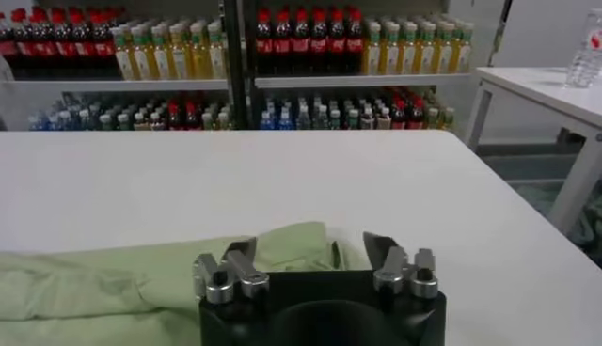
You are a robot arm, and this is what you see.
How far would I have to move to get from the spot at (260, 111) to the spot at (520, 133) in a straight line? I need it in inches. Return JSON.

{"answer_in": 71.5}

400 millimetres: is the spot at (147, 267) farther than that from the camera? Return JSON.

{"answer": false}

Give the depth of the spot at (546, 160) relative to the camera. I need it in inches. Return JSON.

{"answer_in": 84.8}

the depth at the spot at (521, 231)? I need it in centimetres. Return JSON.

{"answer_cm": 35.7}

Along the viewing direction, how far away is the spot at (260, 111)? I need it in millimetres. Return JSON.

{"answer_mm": 1343}

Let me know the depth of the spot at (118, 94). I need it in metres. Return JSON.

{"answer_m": 1.500}

